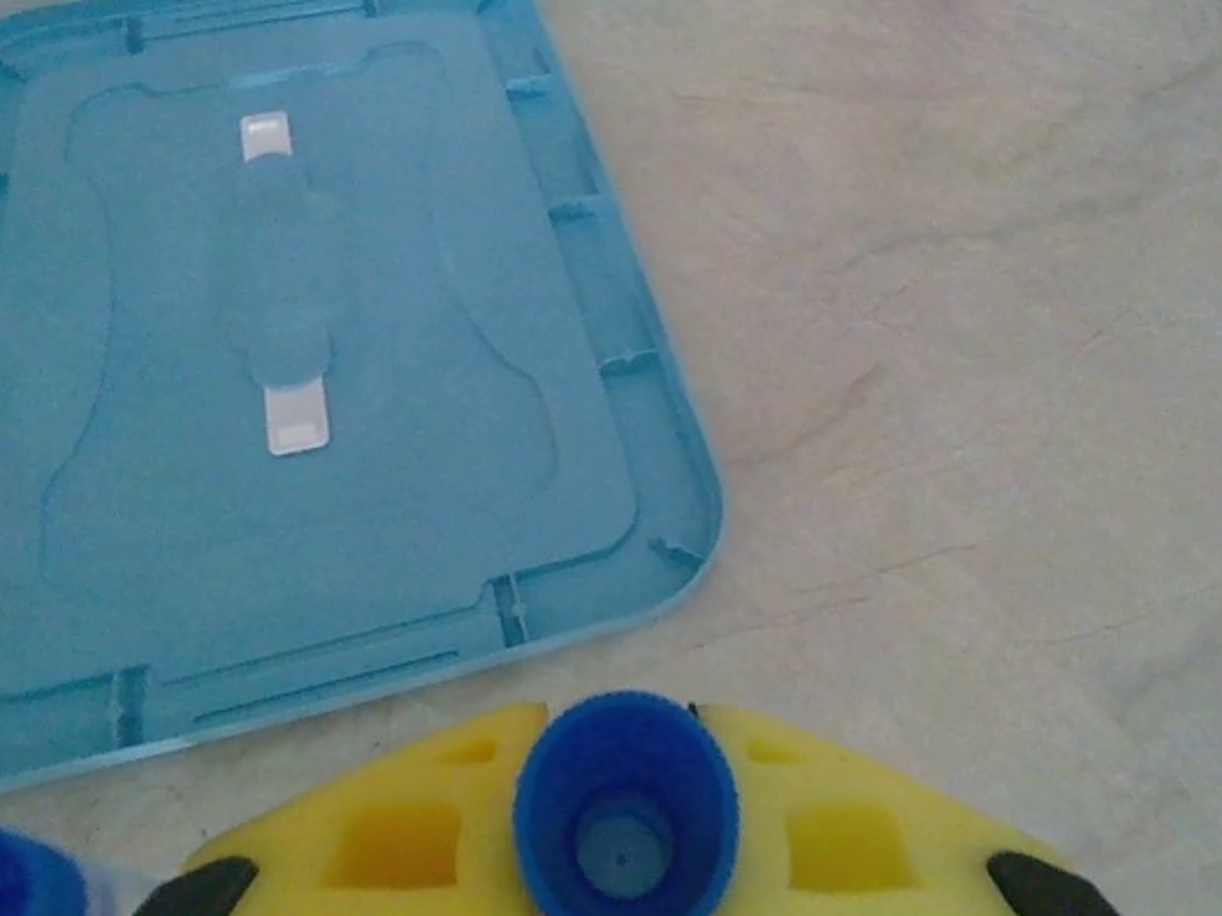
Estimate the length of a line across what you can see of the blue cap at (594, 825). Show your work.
True size ~ 1.5 cm
Endpoints: (513, 825), (738, 825)
Size in the image = 738 - 513 = 225 px
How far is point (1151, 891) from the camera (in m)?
0.228
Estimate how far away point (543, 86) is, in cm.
38.2
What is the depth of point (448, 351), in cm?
30.9
